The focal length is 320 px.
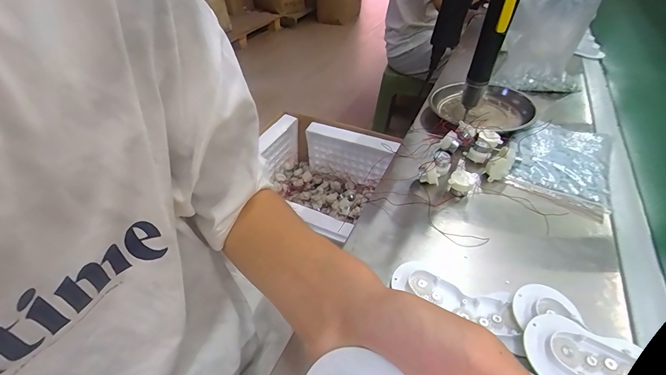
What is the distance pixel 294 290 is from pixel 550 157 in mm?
461

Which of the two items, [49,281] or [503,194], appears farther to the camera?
[503,194]

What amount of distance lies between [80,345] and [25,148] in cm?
15.5

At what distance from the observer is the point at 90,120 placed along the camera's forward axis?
173 mm

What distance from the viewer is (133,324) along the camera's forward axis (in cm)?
25.0

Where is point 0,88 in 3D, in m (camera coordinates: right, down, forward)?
(-0.139, -0.041, 0.135)

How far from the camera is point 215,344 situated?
0.339m

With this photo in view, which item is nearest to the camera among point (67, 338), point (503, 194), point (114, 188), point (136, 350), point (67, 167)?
point (67, 167)

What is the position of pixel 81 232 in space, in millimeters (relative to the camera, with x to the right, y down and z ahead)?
(-144, 26, 185)

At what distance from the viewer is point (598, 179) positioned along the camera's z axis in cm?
45.2

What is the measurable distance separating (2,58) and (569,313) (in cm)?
43.0

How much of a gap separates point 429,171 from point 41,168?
396 mm

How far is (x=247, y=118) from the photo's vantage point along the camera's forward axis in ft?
0.869

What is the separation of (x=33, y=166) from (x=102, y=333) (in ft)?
0.479

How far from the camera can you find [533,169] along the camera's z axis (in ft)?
1.564

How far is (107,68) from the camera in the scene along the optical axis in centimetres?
17.1

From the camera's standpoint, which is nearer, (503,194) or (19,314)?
(19,314)

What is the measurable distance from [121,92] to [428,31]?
115.8 cm

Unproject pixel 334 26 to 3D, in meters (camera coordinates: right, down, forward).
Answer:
(0.011, -1.268, 2.544)

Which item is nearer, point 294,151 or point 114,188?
point 114,188

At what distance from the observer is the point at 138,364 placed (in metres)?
0.264

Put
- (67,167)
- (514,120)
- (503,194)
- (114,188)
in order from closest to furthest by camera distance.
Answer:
(67,167)
(114,188)
(503,194)
(514,120)

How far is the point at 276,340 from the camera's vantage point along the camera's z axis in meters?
0.443
